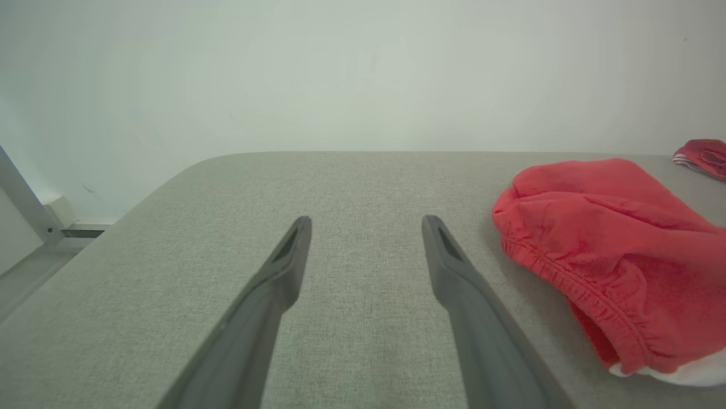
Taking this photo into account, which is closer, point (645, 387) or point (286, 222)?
point (645, 387)

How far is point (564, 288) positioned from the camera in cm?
18.5

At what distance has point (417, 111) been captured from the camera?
0.625 m

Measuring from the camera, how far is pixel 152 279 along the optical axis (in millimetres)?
246

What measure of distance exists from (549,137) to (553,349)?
2.041 ft

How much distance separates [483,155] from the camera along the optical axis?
0.466 m

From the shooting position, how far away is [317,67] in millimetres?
580

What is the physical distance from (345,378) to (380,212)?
17.3cm

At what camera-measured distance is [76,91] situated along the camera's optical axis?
2.007 ft

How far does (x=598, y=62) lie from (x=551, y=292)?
62.2cm

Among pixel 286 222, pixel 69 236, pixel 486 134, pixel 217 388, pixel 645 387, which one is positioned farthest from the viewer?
pixel 69 236

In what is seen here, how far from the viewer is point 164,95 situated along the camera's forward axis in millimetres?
614

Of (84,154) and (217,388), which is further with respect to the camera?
(84,154)

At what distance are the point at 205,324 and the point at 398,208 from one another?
21.2cm

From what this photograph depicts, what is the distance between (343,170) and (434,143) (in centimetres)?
34.4

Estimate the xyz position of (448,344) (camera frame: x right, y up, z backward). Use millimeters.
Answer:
(60, -90, -195)

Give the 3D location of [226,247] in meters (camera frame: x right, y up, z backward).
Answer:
(-0.135, -0.031, -0.273)

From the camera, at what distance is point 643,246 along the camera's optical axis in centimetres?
16.3

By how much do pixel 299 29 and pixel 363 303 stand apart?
564 millimetres

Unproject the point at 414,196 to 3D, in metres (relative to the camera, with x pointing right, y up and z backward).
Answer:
(0.063, 0.025, -0.337)

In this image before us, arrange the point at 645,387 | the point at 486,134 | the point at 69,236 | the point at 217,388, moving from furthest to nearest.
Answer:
the point at 69,236 → the point at 486,134 → the point at 645,387 → the point at 217,388

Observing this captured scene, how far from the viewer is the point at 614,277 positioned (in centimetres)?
16.8

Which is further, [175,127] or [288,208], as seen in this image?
[175,127]
